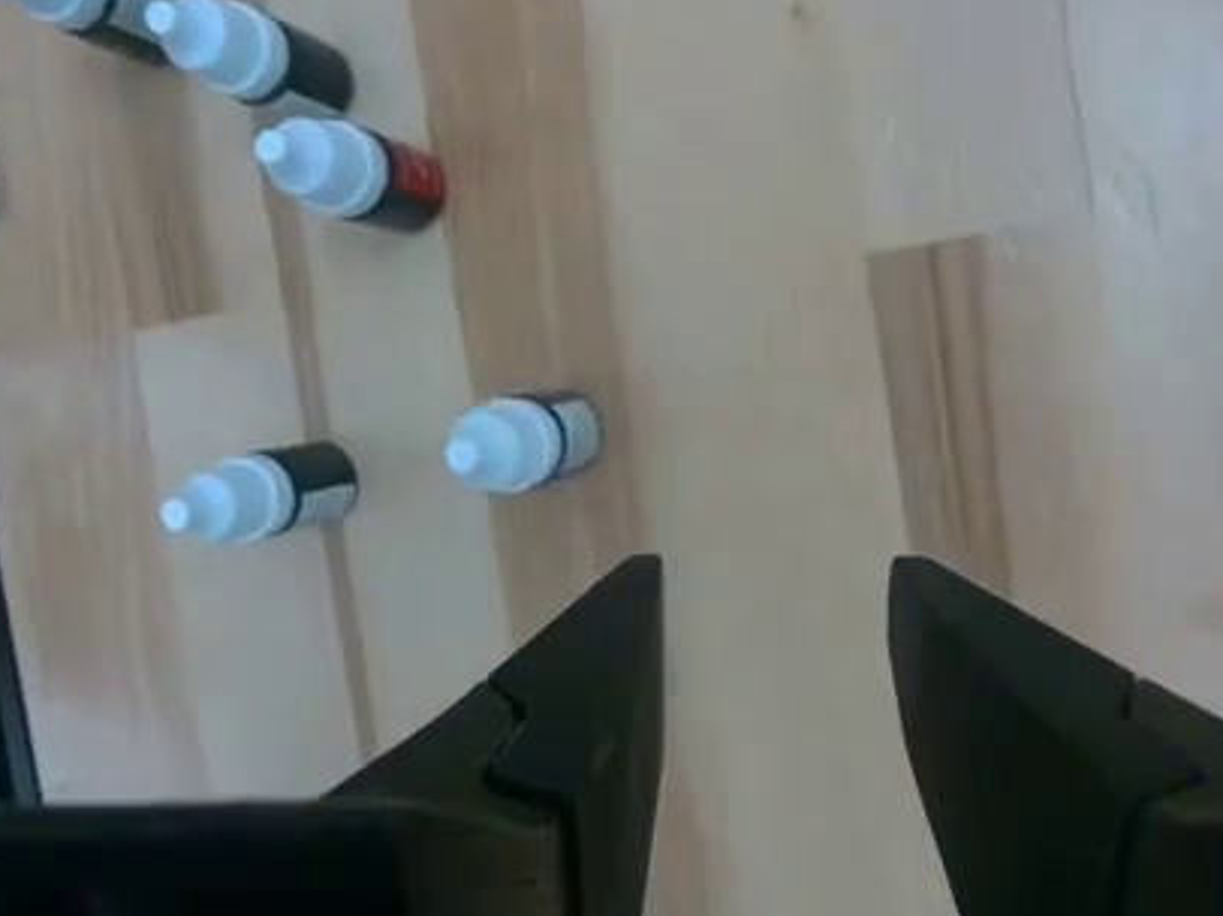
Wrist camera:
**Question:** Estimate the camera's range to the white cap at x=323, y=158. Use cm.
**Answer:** Roughly 17.9 cm.

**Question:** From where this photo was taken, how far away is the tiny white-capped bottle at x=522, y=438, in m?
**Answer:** Roughly 0.177 m.

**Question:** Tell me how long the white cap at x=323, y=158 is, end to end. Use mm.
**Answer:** Roughly 25 mm.

